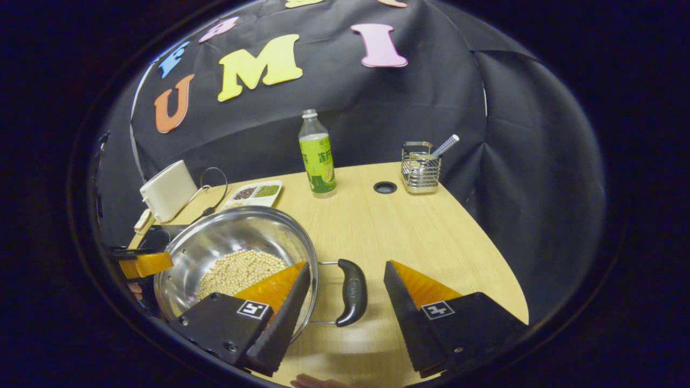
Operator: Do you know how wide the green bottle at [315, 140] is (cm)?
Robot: 5.8
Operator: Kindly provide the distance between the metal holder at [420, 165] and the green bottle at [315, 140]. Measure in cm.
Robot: 21.6
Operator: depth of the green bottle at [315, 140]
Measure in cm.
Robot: 31.4
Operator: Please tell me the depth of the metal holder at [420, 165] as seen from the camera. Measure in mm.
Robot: 324
